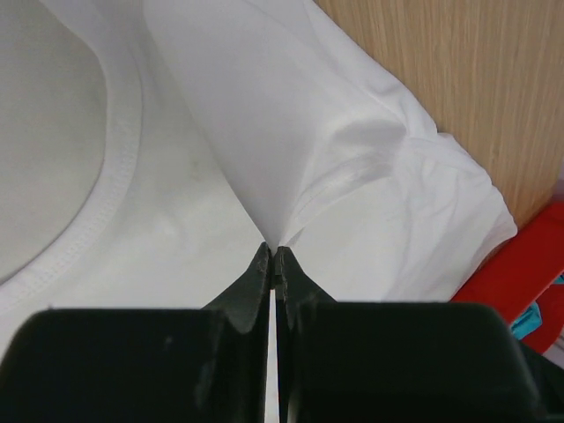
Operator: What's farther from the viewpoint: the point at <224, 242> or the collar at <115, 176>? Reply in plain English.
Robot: I think the point at <224, 242>.
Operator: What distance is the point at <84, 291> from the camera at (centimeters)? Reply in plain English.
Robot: Its depth is about 18.5 cm.
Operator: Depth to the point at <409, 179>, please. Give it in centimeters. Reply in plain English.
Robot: That's 29.9 cm.
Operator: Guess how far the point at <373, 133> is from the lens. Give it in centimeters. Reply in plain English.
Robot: Maybe 24.4 cm.
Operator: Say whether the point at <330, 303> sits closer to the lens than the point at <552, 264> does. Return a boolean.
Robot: True
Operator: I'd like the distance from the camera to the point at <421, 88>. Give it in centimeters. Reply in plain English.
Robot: The point at <421, 88> sits about 25.6 cm away.
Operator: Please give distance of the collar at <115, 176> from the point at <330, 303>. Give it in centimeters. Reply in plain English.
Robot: 15.9 cm or so.
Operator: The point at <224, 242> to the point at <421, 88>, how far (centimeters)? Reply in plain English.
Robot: About 18.3 cm apart.
